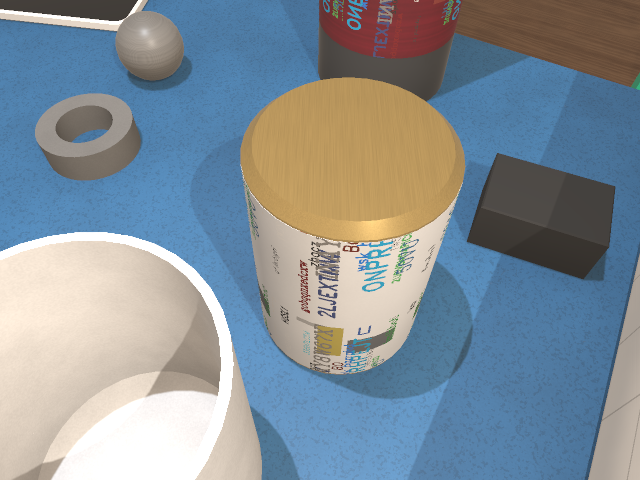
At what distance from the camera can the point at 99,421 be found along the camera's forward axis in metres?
0.222

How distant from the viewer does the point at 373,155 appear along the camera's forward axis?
0.168 metres

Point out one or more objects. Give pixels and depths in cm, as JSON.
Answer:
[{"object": "ball", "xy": [149, 45], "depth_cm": 32.7}, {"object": "can", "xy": [347, 216], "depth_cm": 15.3}]

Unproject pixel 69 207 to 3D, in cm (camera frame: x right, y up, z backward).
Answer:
(-13.9, 1.8, -29.4)

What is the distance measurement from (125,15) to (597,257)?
35.5cm

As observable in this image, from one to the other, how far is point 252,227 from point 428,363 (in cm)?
11.3

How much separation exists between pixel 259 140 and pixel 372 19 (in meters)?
0.162

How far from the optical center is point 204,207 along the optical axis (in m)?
0.296

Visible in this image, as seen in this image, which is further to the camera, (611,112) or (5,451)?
(611,112)

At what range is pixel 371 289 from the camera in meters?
0.177

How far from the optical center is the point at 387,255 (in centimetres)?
16.2

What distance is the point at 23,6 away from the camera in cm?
39.5

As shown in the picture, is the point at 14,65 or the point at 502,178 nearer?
the point at 502,178

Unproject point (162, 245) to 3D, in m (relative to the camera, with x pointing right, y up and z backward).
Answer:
(-0.083, -0.003, -0.280)

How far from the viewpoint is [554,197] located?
0.264 meters

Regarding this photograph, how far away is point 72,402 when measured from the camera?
218mm

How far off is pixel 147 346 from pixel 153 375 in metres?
0.027

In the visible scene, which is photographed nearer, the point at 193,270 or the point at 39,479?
the point at 193,270
